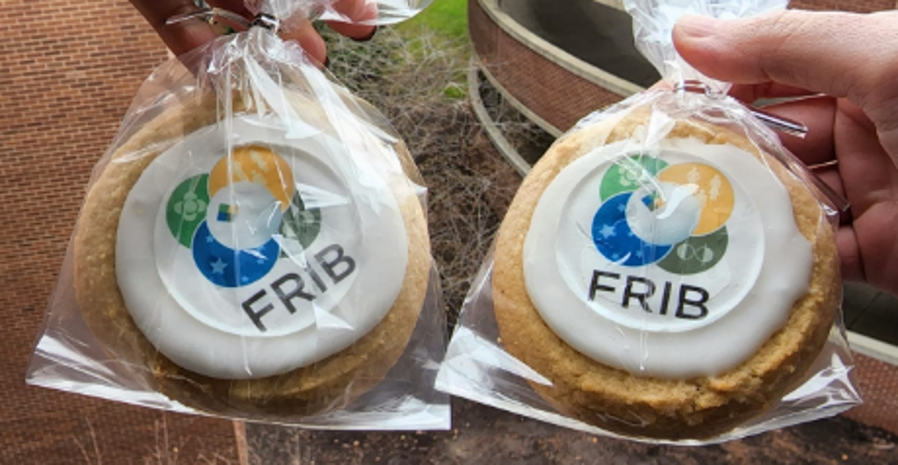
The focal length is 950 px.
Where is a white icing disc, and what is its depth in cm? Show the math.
Location: (260, 251)
Edges: (116, 270), (405, 231)
Size in pixels = √((405 - 116)² + (270 - 231)²) = 292 px
Physical size ≈ 6.8 cm
Distance = focal length × physical size / size in pixels = 950 × 6.8 / 292 = 22.1 cm
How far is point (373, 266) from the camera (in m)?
0.22
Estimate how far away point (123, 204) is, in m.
0.23
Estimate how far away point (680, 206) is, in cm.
22.0
